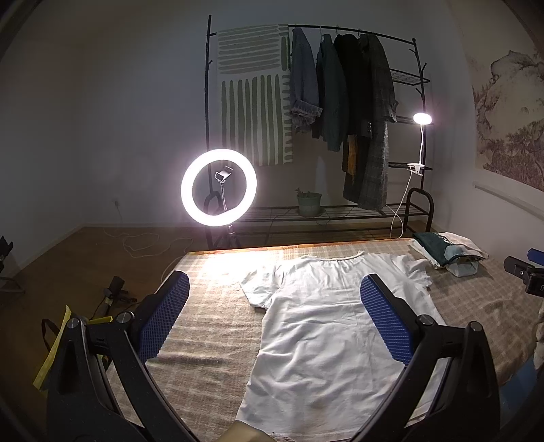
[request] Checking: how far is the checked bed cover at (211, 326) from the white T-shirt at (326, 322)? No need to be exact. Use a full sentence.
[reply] The real-world distance between the checked bed cover at (211, 326) and the white T-shirt at (326, 322) is approximately 238 mm.
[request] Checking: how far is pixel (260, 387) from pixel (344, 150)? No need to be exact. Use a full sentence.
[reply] The real-world distance between pixel (260, 387) and pixel (344, 150) is approximately 1226 mm.
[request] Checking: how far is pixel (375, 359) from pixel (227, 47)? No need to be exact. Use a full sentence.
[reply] The real-world distance between pixel (375, 359) and pixel (227, 47) is approximately 1463 mm.
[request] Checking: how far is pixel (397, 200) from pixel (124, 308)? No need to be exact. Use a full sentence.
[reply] The real-world distance between pixel (397, 200) and pixel (124, 308) is approximately 2045 mm.
